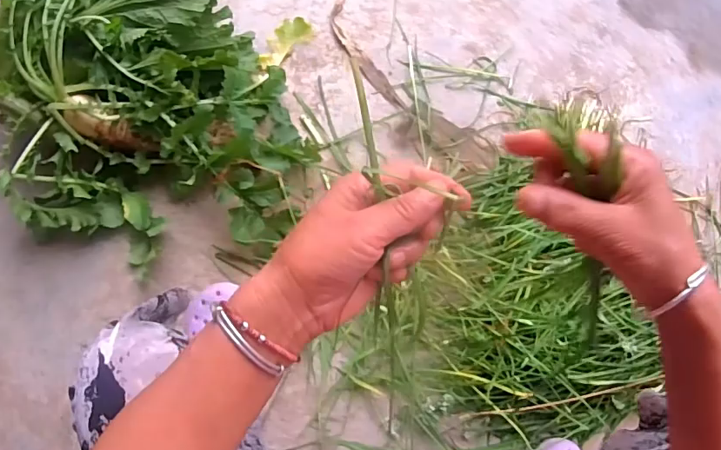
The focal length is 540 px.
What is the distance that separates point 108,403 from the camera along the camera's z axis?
1.036 feet

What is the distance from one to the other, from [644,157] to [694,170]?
0.789 metres

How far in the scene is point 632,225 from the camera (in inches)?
10.07

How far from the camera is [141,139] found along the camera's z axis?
780 millimetres

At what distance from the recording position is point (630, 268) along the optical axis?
262 millimetres

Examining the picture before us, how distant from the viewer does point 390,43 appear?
91.6 cm

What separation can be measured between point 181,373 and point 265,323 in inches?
2.32

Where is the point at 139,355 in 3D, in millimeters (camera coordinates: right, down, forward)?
(-152, 88, 338)

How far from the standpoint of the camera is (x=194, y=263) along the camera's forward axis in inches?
32.36

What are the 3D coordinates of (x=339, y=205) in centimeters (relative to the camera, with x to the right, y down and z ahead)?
(-1.2, -1.2, 31.1)

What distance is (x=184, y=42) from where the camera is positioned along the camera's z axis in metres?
0.784

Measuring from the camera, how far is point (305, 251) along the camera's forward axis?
294 millimetres

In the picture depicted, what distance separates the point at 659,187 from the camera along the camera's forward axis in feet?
0.846

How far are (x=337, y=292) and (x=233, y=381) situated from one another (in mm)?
79

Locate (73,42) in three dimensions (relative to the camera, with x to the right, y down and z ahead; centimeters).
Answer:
(-44.9, -30.2, 73.0)

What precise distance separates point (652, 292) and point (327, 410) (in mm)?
581

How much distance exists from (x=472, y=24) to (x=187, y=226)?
2.032ft
